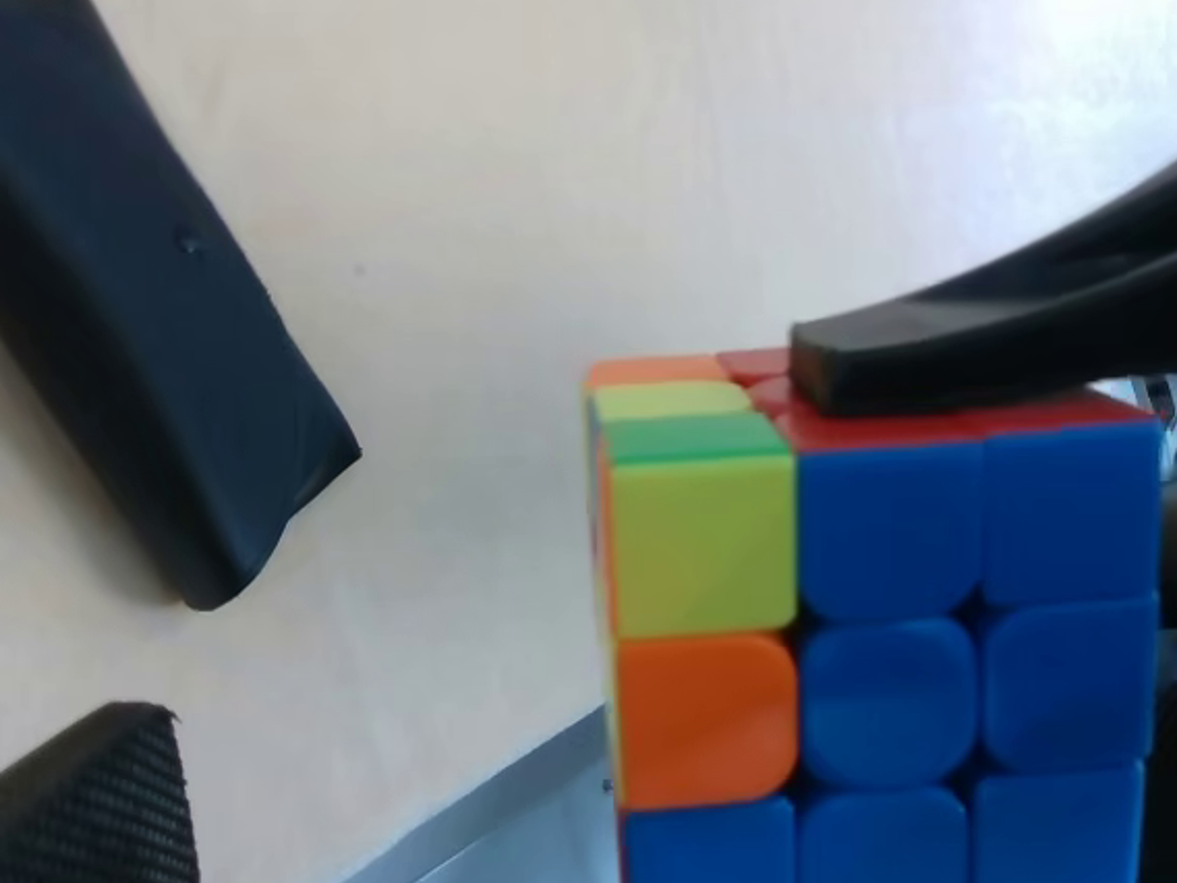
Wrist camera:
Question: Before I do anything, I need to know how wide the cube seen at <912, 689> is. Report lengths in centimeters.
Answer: ~1.8 centimeters

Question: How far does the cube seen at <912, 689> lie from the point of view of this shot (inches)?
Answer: ~5.1 inches

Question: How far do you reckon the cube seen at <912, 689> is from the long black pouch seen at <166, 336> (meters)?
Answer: ~0.269 meters

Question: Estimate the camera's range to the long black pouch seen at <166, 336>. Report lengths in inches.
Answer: ~13.3 inches

